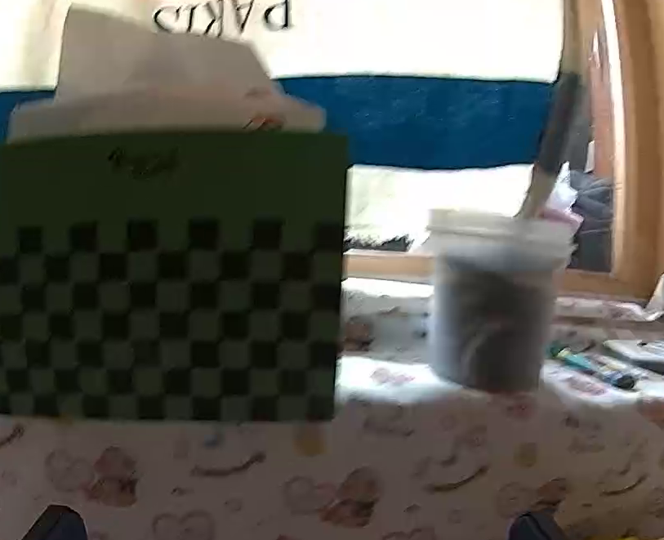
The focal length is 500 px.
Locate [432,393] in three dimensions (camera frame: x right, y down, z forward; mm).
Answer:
(56, 66, 265)

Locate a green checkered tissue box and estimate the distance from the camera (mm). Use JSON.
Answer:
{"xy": [162, 278], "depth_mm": 204}

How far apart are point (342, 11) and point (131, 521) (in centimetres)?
32.5

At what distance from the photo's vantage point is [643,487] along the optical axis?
28.1 centimetres

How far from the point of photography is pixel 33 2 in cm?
21.5

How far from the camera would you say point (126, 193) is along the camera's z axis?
7.73 inches

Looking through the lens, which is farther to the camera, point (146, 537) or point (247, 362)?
point (146, 537)

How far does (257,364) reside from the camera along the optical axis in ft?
0.710

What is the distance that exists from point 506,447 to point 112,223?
23.8 centimetres

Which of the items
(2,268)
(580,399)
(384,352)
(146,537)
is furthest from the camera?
(384,352)

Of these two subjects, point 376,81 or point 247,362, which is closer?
point 247,362

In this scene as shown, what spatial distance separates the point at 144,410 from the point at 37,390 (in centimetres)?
5.4

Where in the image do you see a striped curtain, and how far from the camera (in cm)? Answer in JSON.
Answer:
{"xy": [51, 25], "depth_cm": 22.8}

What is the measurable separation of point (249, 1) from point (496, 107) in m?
0.171

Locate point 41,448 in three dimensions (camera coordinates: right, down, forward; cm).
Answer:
(-15.5, 8.9, 22.2)

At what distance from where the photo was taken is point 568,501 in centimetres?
27.9

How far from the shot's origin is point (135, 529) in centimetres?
23.5

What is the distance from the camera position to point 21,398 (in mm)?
199

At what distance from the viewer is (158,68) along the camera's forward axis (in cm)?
24.9
